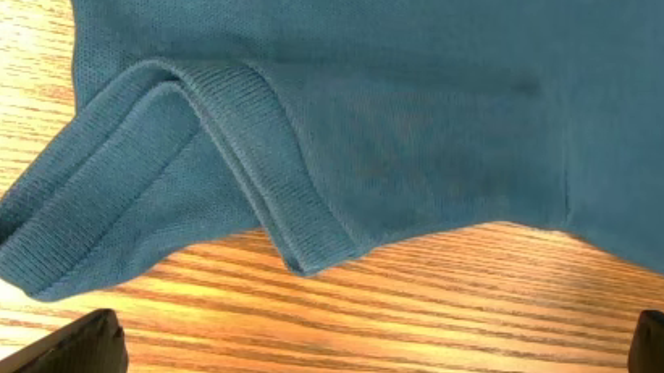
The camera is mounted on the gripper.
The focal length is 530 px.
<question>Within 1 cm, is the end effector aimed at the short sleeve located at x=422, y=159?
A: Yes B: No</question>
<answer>B</answer>
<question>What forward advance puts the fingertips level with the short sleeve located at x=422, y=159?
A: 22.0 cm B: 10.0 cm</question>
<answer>B</answer>
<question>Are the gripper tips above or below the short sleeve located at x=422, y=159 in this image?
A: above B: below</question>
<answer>B</answer>
